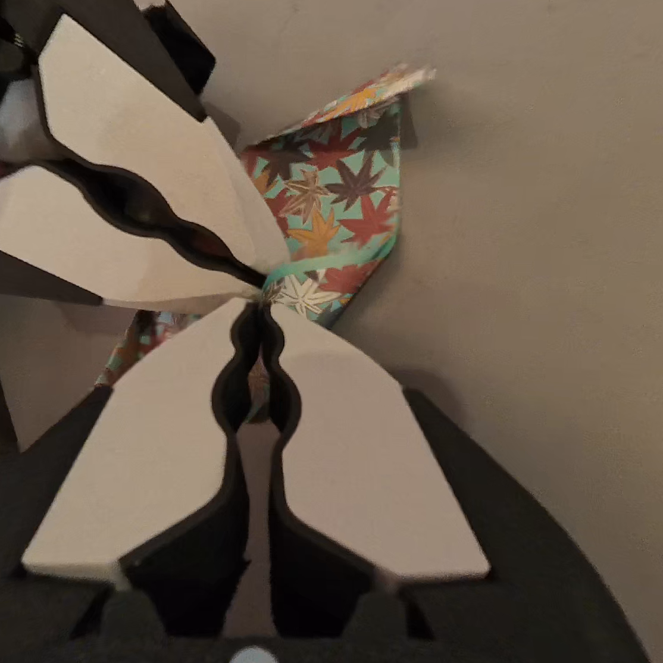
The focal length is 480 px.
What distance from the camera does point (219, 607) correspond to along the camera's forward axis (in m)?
0.152

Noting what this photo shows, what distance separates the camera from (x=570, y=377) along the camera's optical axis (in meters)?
0.123

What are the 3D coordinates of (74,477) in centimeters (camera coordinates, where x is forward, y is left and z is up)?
(6.9, 4.1, -2.3)

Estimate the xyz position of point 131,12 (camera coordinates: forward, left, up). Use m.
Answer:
(0.113, 0.050, 0.078)

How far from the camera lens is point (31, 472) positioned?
68 mm

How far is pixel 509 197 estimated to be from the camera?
0.135 meters

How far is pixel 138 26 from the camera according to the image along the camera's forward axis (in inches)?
4.51

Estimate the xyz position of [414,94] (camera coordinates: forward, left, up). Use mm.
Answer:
(152, -23, 71)

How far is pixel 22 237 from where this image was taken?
121 mm

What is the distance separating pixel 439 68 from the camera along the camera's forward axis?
5.88 inches

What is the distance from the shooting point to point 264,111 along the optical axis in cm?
17.6

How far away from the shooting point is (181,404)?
85 mm
